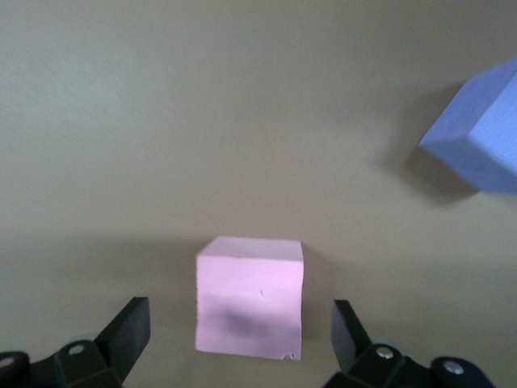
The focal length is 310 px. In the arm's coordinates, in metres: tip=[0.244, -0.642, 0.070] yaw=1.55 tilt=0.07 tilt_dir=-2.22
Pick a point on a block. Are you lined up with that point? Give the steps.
Block: pixel (250, 278)
Spot straight below the gripper: (245, 302)
Offset right in the image ≈ 0.004 m
Offset up in the image ≈ 0.014 m
Image right, in the arm's axes = (cos(yaw), sin(yaw)) = (cos(1.55), sin(1.55)) = (0.021, 1.000)
Image up, in the arm's axes = (-sin(yaw), cos(yaw)) = (-1.000, 0.021)
Move = offset right · image right + offset up · image up = 0.004 · (0.021, 1.000) + 0.014 · (-1.000, 0.021) = (-0.014, 0.004) m
Goal = tip + move = (0.244, -0.642) + (-0.014, 0.004) = (0.230, -0.638) m
Distance to move = √((-0.014)² + 0.004²) = 0.015 m
Lined up (within 0.02 m)? 0.015 < 0.02, so yes
